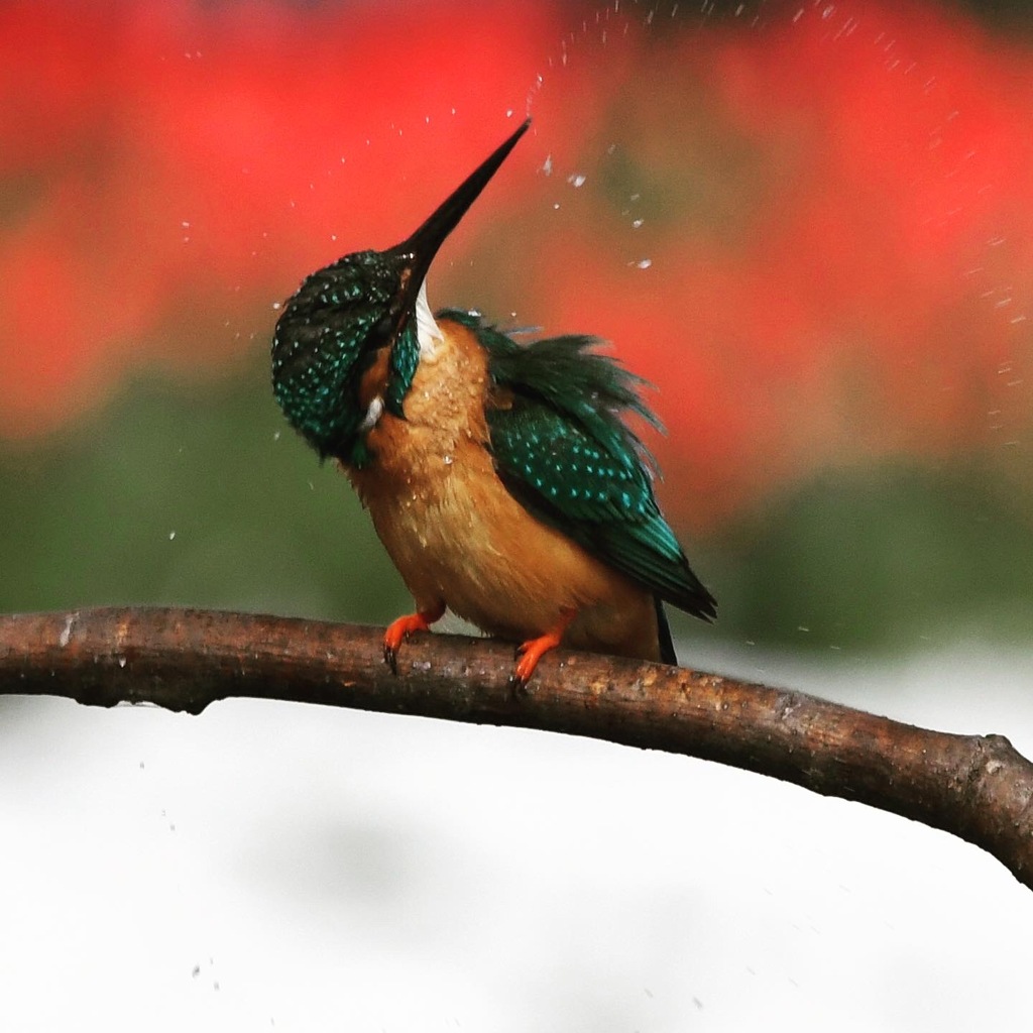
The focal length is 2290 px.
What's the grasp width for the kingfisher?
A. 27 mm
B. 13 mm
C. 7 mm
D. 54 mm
D.
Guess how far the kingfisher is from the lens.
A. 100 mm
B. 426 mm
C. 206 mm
B.
